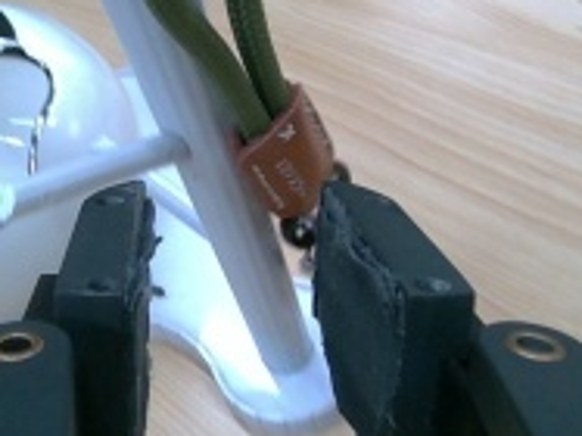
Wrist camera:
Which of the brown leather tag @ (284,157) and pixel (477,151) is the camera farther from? pixel (477,151)
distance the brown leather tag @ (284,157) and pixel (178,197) 15 centimeters
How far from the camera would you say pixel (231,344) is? 26 centimeters
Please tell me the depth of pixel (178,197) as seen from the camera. 31 centimeters
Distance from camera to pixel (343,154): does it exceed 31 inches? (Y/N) N
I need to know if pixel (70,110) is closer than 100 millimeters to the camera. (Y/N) N
